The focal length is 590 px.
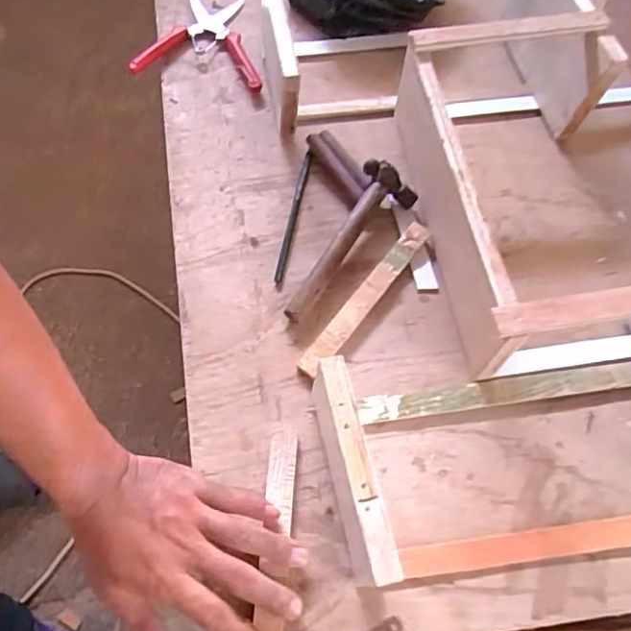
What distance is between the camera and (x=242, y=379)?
515mm

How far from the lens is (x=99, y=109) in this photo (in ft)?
5.111

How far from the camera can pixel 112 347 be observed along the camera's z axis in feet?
4.038

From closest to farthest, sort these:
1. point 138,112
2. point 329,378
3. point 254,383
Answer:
1. point 329,378
2. point 254,383
3. point 138,112

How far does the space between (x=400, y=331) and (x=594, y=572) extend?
22.5 cm

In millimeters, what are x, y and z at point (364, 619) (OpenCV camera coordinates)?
(32, 216, 456)

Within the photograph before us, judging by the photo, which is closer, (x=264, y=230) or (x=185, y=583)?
(x=185, y=583)

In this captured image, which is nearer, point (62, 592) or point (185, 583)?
point (185, 583)

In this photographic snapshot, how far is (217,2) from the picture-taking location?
0.686 meters

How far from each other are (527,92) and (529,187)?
12.1 centimetres

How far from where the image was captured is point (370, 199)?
0.567 meters

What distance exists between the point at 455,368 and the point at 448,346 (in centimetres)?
2.1

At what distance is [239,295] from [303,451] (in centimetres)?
15.1

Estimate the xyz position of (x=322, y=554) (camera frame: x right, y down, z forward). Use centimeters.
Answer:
(0.3, 17.8, 47.0)

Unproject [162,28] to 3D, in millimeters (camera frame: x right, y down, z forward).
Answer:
(-184, -347, 659)

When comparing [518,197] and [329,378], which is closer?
[329,378]

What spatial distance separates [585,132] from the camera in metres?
0.648

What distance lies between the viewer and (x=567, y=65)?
677 mm

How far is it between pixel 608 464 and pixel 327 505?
22.8 cm

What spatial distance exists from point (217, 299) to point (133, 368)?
0.747m

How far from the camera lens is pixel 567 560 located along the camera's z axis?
485 millimetres

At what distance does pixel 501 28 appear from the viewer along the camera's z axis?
0.546 meters

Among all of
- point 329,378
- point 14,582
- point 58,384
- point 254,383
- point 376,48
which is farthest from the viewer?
point 14,582
